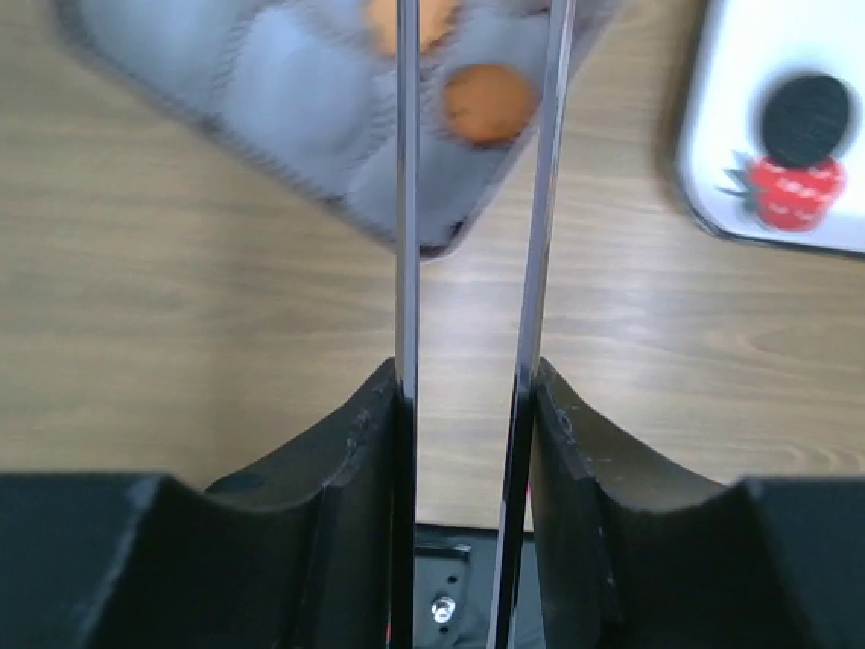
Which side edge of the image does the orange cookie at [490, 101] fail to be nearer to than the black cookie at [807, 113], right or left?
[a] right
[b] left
[a]
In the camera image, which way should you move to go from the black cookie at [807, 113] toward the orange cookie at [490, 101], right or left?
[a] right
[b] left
[b]
